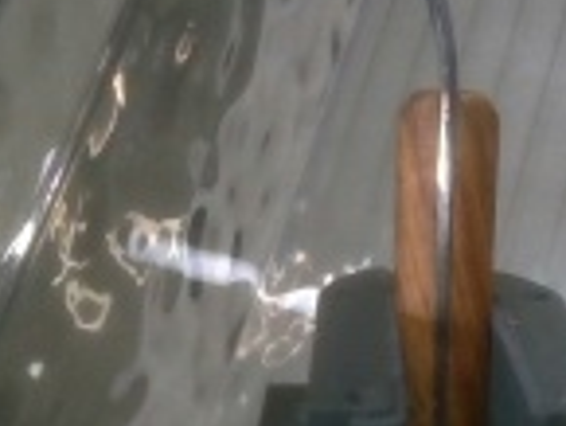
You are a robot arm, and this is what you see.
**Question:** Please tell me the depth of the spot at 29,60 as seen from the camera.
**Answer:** It's roughly 14.8 cm from the lens.

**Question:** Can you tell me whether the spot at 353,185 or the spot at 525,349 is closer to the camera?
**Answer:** I'd say the spot at 525,349.

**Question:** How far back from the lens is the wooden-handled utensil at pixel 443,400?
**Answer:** Maybe 8.8 cm.

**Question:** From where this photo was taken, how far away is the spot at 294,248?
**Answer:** About 18.9 cm from the camera.

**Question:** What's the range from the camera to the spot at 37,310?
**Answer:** I'd say 12.9 cm.

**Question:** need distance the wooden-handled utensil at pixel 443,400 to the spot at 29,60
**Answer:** 9.6 cm or so.

